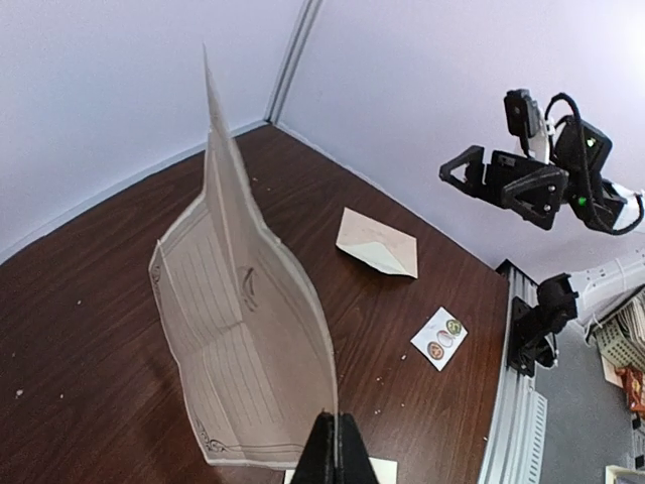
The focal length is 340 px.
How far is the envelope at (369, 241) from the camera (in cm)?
65.5
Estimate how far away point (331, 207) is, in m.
0.652
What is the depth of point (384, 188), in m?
0.816
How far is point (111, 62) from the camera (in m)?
0.347
